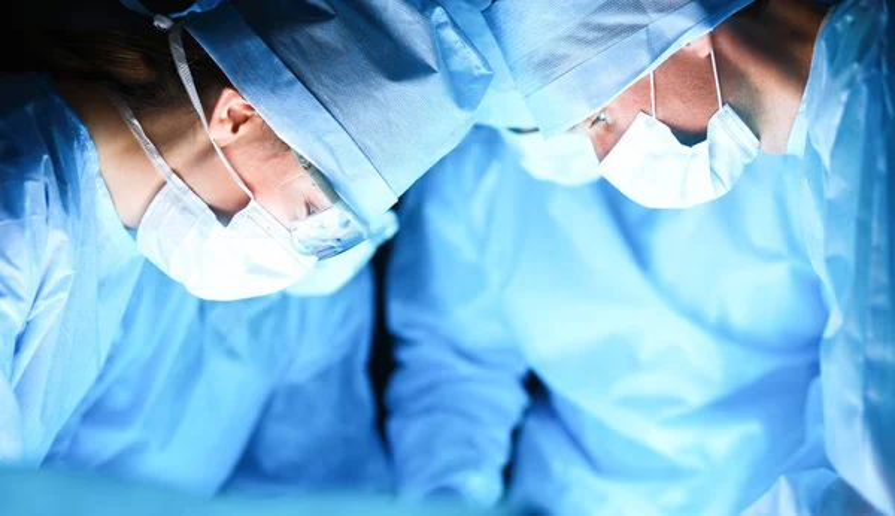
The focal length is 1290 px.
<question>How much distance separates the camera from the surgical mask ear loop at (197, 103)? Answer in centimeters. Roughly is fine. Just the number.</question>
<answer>101</answer>
